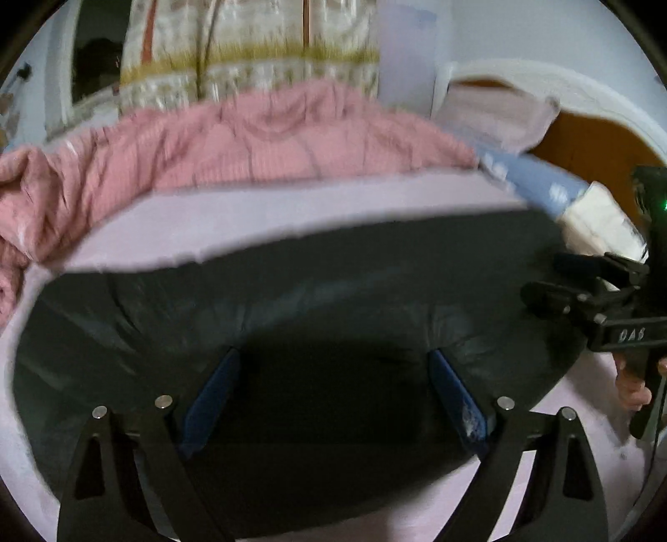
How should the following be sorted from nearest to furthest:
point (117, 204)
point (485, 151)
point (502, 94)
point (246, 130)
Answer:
point (117, 204) → point (246, 130) → point (485, 151) → point (502, 94)

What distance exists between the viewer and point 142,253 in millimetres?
278

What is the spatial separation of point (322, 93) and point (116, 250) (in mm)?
647

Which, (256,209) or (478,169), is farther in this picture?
(478,169)

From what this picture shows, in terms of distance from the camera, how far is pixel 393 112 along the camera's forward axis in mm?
562

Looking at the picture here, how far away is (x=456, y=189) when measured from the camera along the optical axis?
0.486 meters

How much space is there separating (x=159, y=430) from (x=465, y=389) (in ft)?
0.326

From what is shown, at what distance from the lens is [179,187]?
422 millimetres

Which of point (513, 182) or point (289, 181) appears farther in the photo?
point (513, 182)

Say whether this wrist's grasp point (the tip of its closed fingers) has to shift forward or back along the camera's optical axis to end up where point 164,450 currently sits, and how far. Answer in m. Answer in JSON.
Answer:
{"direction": "back", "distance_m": 0.086}

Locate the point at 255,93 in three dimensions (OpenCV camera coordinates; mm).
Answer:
(-202, -495, 534)

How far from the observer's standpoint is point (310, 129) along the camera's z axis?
1.613 ft

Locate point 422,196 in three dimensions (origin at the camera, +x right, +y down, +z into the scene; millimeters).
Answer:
(168, -149, 437)

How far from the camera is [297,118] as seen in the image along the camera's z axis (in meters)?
0.568

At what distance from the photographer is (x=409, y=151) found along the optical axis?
51.8 cm

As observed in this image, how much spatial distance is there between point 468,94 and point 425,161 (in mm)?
809

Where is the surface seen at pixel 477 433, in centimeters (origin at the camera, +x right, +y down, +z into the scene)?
(4.6, 4.9, 5.9)

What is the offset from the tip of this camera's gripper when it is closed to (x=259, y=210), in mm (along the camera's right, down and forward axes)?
(-108, -136, 237)

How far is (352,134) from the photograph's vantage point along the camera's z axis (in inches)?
19.58

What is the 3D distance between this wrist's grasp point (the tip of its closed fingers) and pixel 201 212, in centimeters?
34.1

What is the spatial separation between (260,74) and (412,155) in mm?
775

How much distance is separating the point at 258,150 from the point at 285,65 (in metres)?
0.714

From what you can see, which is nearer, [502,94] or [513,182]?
[513,182]

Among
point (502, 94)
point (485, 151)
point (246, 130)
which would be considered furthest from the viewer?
point (502, 94)

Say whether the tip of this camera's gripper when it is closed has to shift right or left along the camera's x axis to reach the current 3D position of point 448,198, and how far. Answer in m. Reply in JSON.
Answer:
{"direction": "right", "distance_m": 0.229}

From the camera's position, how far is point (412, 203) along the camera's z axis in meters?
0.412

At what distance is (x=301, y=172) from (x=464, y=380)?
43.0 cm
